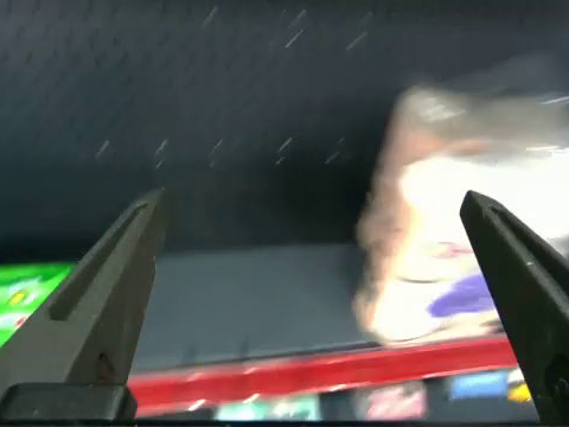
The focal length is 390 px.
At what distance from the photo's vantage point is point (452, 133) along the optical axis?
316mm

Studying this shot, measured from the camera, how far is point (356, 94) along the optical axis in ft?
1.681

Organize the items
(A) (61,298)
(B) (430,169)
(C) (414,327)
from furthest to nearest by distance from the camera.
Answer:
(C) (414,327), (B) (430,169), (A) (61,298)

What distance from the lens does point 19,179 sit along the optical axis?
0.508 metres

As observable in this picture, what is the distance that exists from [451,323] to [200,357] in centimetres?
23.5

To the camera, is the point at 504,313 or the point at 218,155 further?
the point at 218,155

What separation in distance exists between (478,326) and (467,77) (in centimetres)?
33.6

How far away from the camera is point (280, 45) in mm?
460

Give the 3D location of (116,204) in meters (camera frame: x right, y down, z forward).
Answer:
(-0.209, -0.011, 0.490)

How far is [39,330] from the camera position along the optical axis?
7.8cm

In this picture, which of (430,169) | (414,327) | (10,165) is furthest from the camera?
(10,165)

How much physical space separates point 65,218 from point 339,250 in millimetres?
331

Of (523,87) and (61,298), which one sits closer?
(61,298)

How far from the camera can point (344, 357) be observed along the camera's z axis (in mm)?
380

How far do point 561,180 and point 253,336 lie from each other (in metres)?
0.285

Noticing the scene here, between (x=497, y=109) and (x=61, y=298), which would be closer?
(x=61, y=298)

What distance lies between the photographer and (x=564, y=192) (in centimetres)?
25.0

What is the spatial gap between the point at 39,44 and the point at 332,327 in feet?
1.410

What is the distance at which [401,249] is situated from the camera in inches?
12.04

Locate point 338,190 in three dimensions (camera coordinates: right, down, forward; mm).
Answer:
(75, -31, 540)

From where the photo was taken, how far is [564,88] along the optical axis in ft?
1.825

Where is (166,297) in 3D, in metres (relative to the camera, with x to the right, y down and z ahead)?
(-0.122, 0.087, 0.405)

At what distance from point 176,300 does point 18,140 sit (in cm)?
29.5
